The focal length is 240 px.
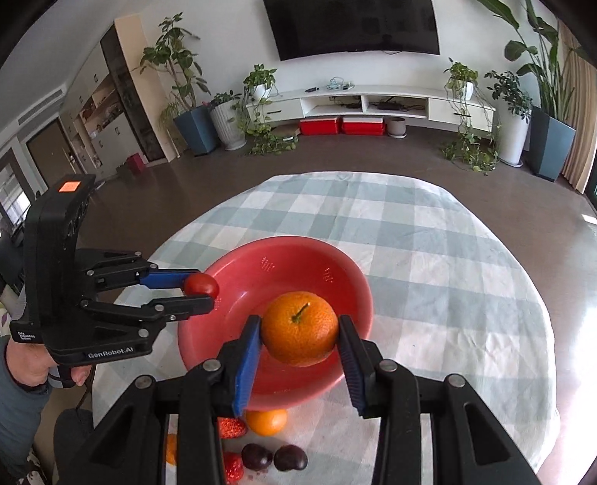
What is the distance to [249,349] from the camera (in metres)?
0.084

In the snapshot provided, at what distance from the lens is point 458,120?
124.8cm

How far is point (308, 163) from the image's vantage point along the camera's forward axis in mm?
1619

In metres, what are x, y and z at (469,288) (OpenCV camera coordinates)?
(0.216, 0.053, 0.237)

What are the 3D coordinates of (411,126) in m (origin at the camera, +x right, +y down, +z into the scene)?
(1.028, -1.085, 1.807)

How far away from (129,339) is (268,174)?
1609mm

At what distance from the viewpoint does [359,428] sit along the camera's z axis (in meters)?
0.163

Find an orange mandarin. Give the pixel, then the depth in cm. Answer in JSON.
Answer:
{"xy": [299, 327], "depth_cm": 9.9}

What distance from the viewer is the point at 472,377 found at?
164 mm

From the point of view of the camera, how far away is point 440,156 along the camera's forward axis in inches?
55.29

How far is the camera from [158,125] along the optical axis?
2.307 meters

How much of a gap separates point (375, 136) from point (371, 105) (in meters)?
0.270

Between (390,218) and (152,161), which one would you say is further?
(152,161)

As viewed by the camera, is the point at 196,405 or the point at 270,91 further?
the point at 270,91

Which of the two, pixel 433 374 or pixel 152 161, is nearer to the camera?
pixel 433 374

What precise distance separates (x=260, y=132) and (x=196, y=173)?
0.704 meters

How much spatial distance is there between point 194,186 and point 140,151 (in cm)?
183.2

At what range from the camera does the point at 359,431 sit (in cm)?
16.0
